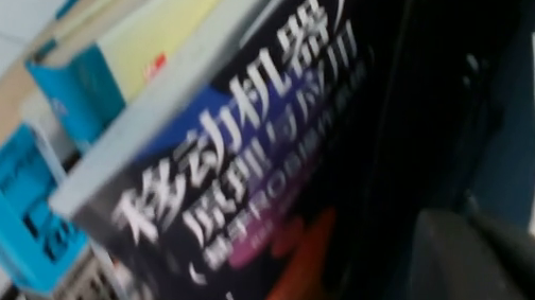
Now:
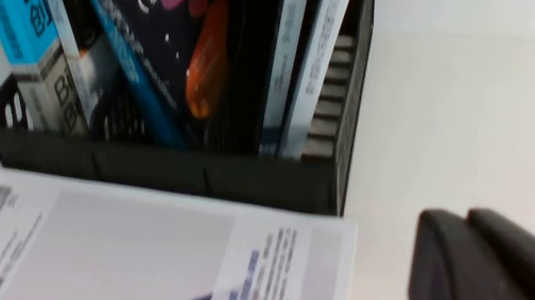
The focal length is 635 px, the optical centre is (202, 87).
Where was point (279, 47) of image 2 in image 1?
out of view
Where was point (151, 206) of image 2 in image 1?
out of view
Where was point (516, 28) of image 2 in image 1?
out of view
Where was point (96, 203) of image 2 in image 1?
out of view
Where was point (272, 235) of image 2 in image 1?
out of view
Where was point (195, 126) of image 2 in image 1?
out of view
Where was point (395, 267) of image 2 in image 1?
out of view
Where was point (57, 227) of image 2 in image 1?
out of view
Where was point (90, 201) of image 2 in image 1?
out of view
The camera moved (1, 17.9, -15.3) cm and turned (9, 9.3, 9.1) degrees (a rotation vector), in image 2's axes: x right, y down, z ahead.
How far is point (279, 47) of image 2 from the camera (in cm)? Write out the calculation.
Same point in image 1: out of view, so can't triangulate
Depth by eye ≈ 40.5 cm
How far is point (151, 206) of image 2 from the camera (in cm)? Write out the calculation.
Same point in image 1: out of view, so can't triangulate
Depth by eye ≈ 43.4 cm
